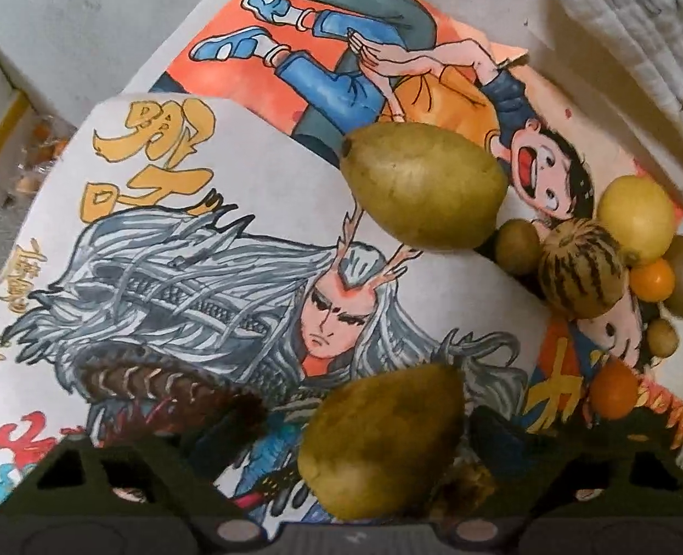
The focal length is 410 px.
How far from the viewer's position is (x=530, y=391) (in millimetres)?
195

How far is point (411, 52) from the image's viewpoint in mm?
213

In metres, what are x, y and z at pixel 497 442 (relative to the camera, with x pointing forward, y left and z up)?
(0.114, -0.049, -0.051)

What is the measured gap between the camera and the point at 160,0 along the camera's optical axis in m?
0.296

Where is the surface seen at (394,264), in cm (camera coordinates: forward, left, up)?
(18.7, -2.5, 0.6)

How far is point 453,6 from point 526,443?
0.260 meters

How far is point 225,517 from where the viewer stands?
59 millimetres

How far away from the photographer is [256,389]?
0.155m

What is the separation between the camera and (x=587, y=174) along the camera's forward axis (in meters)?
0.242

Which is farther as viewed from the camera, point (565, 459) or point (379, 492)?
point (379, 492)

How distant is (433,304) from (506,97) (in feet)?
0.491

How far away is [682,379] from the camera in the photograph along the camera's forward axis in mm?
242

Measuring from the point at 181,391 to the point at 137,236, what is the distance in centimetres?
6.4

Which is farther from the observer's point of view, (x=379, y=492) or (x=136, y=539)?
(x=379, y=492)

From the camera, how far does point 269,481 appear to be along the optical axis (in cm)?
14.8

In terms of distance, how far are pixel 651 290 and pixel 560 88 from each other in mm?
156

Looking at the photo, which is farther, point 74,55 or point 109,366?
point 74,55

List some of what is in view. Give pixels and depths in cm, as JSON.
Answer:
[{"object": "green-brown pear", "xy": [382, 444], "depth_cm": 12.0}]
